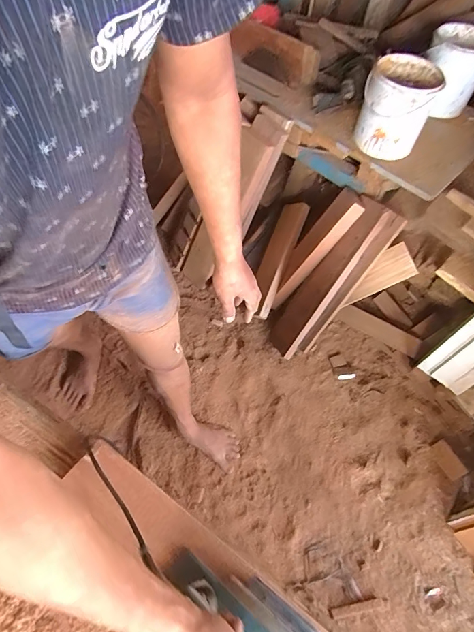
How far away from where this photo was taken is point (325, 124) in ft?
3.95

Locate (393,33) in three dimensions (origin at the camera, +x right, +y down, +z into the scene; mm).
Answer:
(609, -1101, 1515)

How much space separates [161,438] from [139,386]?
193mm

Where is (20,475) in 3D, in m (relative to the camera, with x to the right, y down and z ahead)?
(-0.180, 0.132, 0.323)

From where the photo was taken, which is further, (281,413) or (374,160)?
(281,413)

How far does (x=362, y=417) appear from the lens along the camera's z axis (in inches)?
51.77

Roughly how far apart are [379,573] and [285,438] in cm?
44.4

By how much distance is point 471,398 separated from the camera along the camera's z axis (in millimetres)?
1284

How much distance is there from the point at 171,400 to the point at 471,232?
0.99 meters

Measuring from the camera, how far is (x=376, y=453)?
4.134 feet

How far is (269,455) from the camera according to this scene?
49.29 inches

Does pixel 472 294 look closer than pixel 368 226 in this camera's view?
Yes

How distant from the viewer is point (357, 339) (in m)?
1.44

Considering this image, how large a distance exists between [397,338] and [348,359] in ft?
0.62

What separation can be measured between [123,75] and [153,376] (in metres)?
0.80

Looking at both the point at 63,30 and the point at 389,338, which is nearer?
the point at 63,30

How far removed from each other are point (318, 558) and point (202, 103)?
46.59 inches

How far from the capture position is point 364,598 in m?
1.07

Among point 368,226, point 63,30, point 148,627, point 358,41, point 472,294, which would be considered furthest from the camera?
point 358,41

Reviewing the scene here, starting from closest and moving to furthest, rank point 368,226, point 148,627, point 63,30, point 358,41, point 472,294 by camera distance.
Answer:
1. point 63,30
2. point 148,627
3. point 472,294
4. point 368,226
5. point 358,41

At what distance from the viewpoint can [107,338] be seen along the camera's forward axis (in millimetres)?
1392

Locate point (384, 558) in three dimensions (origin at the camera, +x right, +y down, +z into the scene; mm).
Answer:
(424, 696, 1117)

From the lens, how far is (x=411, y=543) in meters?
1.13
